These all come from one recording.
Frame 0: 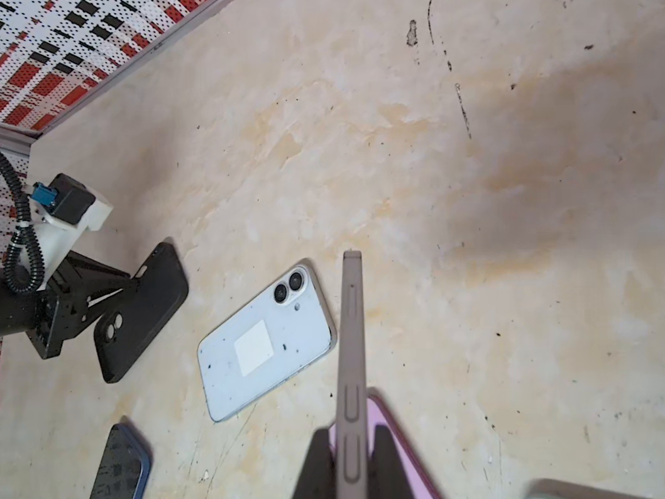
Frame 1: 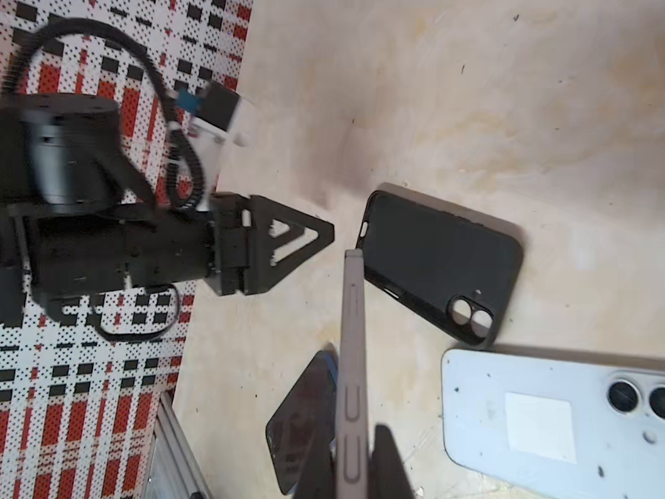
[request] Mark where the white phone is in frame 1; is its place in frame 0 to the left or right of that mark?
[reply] left
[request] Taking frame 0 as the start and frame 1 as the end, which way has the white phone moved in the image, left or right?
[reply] right
